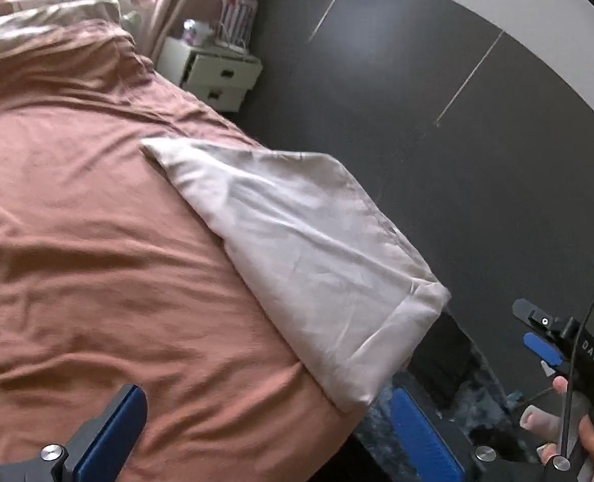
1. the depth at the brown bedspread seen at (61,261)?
approx. 9.1 inches
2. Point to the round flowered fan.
not found
